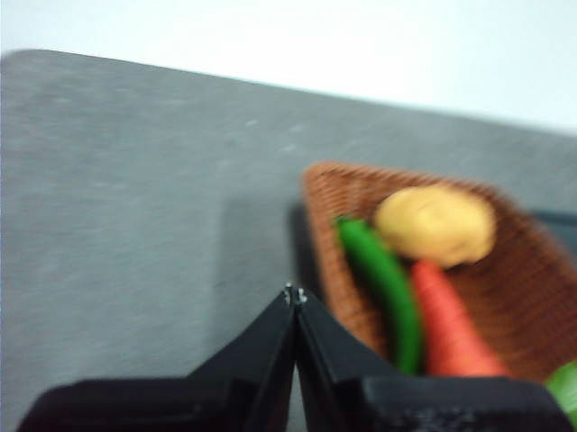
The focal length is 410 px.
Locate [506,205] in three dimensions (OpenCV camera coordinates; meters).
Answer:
(0.185, -0.010, 0.361)

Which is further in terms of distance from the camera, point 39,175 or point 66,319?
point 39,175

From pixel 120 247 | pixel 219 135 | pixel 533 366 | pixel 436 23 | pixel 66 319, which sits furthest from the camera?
pixel 436 23

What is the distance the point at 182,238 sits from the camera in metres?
0.336

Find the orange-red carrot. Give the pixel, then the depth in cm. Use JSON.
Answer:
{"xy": [455, 329], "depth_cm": 24.9}

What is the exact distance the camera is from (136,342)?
248mm

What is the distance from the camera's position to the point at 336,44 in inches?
28.24

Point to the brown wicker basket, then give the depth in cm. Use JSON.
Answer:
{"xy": [532, 269], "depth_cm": 31.3}

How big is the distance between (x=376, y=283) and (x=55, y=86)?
0.507 m

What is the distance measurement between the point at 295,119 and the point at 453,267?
1.223 ft

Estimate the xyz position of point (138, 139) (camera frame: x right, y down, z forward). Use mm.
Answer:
(-178, -88, 465)

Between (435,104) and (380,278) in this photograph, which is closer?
(380,278)

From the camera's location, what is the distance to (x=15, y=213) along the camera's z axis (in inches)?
12.57

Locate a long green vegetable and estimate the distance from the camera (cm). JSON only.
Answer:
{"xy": [382, 278], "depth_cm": 28.0}

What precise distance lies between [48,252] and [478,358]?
0.291 meters

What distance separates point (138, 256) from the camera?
30.8cm

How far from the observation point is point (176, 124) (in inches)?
20.47

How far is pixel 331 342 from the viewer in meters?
0.091

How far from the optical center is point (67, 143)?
16.74 inches

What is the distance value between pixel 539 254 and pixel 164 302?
0.279 m
